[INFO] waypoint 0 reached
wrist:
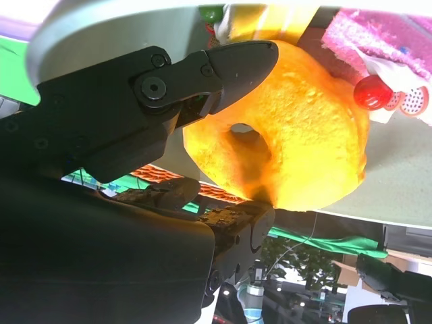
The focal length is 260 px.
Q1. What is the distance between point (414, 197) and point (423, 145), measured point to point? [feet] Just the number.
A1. 0.1

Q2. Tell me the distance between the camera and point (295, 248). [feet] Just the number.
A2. 12.9

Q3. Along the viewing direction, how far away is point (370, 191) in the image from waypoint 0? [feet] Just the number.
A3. 0.5

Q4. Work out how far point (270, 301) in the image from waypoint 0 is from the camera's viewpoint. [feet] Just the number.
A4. 16.8

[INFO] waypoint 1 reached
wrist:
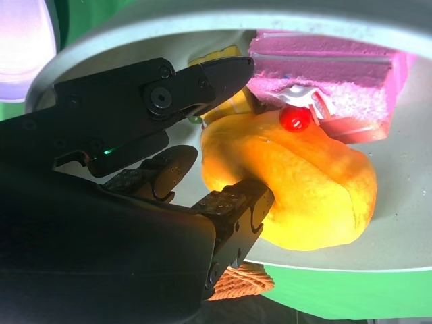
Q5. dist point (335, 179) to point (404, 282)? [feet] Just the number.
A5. 1.1

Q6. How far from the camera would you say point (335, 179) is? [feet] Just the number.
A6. 0.4

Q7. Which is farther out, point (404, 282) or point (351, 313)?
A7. point (351, 313)

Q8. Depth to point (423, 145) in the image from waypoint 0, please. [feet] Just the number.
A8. 0.5

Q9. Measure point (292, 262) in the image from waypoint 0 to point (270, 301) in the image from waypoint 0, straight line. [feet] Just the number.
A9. 5.6

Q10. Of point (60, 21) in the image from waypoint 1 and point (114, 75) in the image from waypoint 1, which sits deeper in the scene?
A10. point (60, 21) in the image from waypoint 1

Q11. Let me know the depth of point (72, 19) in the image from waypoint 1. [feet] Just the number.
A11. 0.6

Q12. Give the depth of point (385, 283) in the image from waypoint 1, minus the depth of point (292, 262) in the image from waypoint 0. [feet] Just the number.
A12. -11.7

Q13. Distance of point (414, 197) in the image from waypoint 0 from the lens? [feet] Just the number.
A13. 0.5

